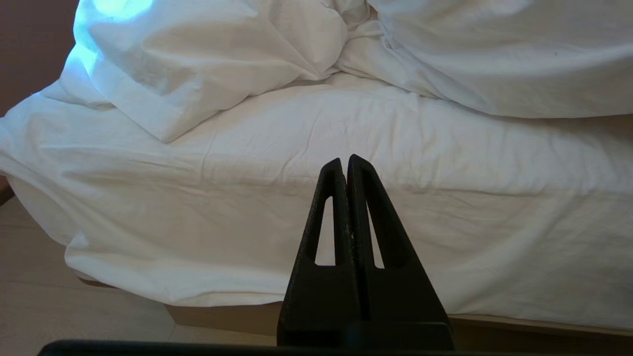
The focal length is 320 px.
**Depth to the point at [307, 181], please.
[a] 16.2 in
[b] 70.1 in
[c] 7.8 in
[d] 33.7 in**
a

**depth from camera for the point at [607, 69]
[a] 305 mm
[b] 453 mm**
a

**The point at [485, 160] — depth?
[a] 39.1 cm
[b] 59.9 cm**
a

